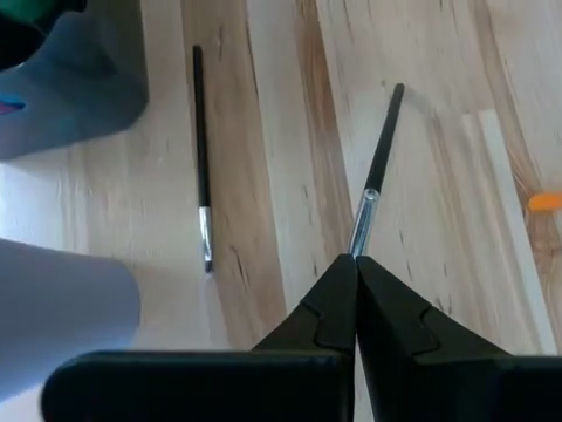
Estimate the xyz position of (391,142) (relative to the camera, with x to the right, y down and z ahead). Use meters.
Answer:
(0.063, -0.039, 0.209)

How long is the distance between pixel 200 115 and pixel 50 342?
14.4cm

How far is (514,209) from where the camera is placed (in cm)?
18.8

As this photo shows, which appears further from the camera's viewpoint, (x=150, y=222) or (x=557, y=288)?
(x=150, y=222)

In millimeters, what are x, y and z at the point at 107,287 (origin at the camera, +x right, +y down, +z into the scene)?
(-87, 39, 201)

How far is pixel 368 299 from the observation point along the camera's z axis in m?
0.080

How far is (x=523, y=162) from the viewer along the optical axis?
0.191m

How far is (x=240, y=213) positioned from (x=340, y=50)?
0.115 meters

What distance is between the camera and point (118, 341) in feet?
0.688

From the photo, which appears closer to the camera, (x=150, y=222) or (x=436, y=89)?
(x=436, y=89)

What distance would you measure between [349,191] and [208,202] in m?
0.082

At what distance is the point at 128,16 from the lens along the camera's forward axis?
9.55 inches

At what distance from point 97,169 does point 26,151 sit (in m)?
0.047

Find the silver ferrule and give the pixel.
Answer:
[367, 210]

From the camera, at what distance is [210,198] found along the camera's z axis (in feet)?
0.750

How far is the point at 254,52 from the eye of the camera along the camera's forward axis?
0.240m

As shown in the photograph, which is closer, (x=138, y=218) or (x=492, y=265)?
(x=492, y=265)

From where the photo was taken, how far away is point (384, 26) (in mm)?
223
